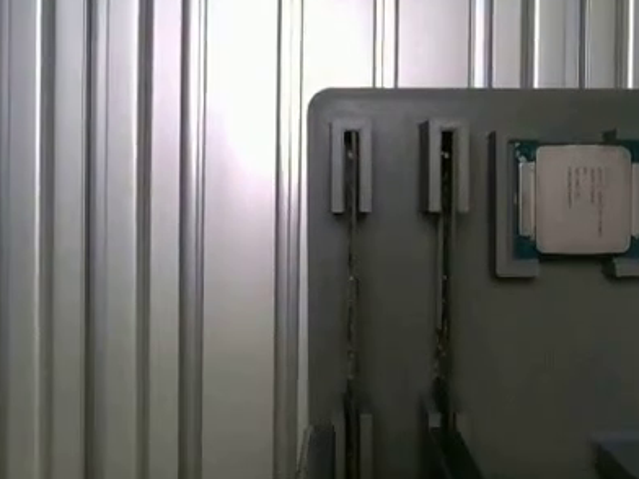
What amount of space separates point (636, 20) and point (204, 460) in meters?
0.26

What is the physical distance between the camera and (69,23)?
0.857 ft

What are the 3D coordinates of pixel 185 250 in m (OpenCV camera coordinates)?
(-0.056, 0.004, 0.269)

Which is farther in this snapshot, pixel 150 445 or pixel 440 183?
pixel 150 445

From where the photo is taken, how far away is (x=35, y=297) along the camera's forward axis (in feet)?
0.88

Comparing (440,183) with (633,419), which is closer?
(440,183)

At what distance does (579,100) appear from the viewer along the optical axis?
0.26m

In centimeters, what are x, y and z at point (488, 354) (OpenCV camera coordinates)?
(6.9, 4.6, 26.2)

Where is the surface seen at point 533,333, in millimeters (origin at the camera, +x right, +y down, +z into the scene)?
(87, 38, 261)

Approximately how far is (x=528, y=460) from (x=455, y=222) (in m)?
0.11

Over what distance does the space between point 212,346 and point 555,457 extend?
0.484 feet

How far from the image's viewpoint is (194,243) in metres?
0.27

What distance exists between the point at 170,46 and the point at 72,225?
0.08 m

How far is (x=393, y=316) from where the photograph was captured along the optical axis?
26.1cm

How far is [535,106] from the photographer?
0.838 feet

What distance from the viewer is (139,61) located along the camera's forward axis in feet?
0.86

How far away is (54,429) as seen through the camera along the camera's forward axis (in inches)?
10.67

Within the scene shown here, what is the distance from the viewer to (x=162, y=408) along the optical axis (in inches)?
10.68

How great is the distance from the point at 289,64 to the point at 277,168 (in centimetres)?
4.4

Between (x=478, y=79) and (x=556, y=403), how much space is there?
137mm

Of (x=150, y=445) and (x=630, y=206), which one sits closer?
(x=630, y=206)
